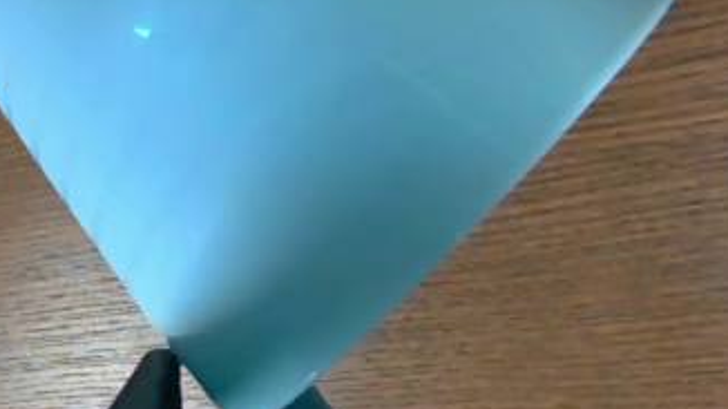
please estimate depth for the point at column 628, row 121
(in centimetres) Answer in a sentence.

The point at column 628, row 121 is at a depth of 12.9 cm.

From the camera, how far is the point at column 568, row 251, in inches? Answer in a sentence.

The depth of the point at column 568, row 251 is 5.5 in.

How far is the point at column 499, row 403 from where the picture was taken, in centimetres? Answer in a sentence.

In this image, the depth of the point at column 499, row 403 is roughly 15.5 cm.

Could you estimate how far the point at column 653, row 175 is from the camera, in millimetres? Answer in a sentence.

In this image, the depth of the point at column 653, row 175 is roughly 131 mm.

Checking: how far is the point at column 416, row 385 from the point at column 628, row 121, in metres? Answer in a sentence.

Measured in 3D, the distance from the point at column 416, row 385 to the point at column 628, row 121 is 0.067 m.

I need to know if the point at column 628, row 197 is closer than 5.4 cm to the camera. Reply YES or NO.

NO

